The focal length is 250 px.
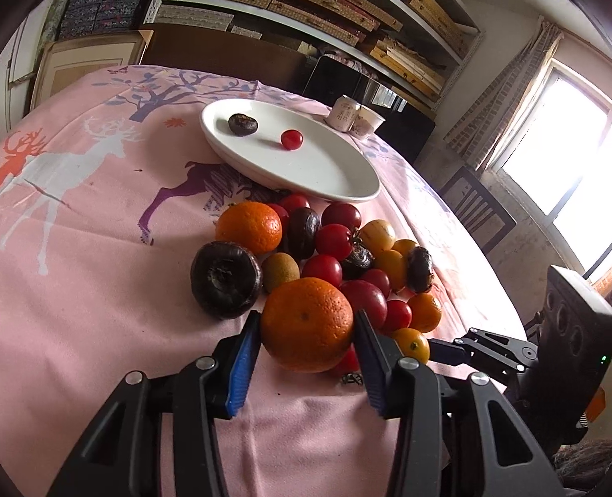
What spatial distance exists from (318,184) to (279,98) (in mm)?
421

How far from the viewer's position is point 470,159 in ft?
4.020

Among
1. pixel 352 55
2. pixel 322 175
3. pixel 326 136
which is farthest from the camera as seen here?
pixel 352 55

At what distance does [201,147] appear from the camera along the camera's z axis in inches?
9.98

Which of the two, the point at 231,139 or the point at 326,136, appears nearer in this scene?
the point at 231,139

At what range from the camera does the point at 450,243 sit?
1.290 feet

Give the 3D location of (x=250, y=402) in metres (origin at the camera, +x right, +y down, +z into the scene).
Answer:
(-0.029, 0.080, 0.108)

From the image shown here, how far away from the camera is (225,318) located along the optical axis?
5.15 inches

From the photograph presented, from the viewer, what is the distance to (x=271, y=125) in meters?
0.363

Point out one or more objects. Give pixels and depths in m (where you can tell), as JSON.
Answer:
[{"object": "large orange", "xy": [307, 324], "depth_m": 0.101}, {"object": "white plate", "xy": [346, 181], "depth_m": 0.343}, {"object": "pink-clothed table", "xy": [89, 241]}, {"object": "small tomato", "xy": [291, 139], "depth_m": 0.317}, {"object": "dark fruit", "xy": [242, 124], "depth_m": 0.285}]

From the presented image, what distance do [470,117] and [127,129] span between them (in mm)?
1819

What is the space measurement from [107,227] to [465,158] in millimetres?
1722

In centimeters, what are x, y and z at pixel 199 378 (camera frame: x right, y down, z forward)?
(-3.5, 4.2, 6.7)

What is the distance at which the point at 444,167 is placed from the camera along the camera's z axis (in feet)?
4.734

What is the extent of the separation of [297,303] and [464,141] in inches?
68.02

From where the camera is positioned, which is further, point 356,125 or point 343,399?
point 356,125

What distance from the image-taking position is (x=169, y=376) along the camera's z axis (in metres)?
0.073

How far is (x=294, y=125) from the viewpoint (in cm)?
39.3
